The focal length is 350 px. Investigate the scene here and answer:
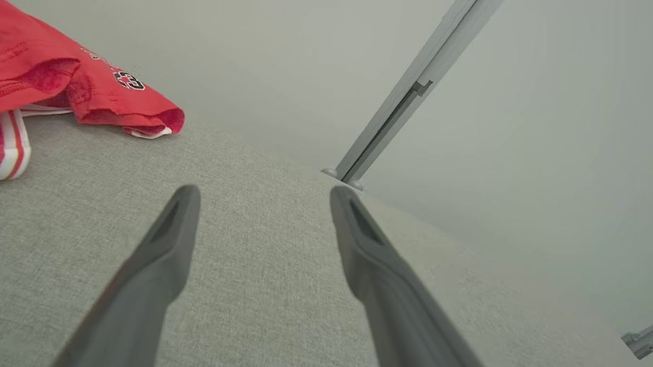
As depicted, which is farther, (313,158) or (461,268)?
(313,158)

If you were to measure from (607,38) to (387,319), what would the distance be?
2.745 ft

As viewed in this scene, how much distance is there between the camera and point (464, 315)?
37.0 cm

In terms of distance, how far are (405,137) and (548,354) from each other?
464 millimetres

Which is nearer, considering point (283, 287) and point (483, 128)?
point (283, 287)

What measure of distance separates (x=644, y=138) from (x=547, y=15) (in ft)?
1.22

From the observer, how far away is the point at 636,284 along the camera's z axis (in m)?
1.05

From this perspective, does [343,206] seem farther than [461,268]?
No

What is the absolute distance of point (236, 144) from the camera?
16.33 inches

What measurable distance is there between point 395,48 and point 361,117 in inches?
5.79

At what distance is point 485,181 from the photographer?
83.6cm

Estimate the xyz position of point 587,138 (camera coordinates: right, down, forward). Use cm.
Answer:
(54.4, -9.5, 78.8)

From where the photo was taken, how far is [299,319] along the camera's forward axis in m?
0.25

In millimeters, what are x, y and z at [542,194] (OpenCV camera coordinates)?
(493, 25, 863)

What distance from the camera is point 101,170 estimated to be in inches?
9.76

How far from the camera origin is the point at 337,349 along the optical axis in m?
0.25

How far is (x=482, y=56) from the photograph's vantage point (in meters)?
0.68

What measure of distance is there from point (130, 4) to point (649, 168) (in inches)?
44.59

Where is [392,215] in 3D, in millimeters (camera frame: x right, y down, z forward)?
(86, 43, 479)

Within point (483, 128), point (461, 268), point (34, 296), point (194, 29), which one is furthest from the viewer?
point (483, 128)

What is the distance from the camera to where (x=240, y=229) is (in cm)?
28.2

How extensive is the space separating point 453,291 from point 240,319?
25.8cm

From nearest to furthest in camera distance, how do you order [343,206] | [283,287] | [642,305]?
[343,206], [283,287], [642,305]
